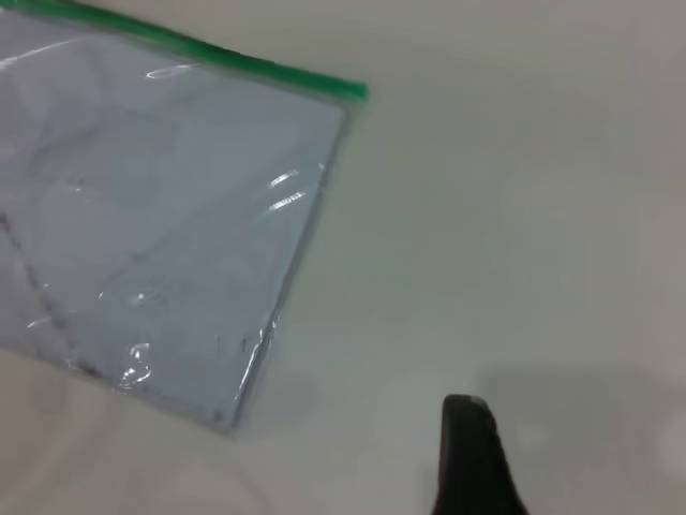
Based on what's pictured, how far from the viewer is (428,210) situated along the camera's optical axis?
0.408 metres

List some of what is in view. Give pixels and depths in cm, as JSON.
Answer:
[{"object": "bag", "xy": [161, 216], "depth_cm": 43.2}]

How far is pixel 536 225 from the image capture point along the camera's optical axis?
39.7cm

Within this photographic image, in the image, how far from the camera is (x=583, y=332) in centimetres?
38.1

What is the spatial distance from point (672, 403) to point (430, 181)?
18.8cm

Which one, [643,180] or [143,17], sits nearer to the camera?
[643,180]

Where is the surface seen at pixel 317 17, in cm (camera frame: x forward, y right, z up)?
(44.5, -1.3, 16.6)

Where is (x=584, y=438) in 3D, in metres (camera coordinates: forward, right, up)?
(0.370, 0.139, -0.099)

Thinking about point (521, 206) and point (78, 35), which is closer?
point (521, 206)

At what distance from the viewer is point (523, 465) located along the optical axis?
14.64 inches

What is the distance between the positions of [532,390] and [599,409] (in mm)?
38

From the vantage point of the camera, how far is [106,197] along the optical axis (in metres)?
0.440

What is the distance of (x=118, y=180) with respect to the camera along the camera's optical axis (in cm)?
44.1

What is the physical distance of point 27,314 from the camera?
1.417 ft

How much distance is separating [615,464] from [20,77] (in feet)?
1.515

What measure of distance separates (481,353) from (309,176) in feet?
0.511

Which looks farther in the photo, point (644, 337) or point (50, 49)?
point (50, 49)

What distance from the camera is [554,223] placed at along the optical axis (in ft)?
1.299
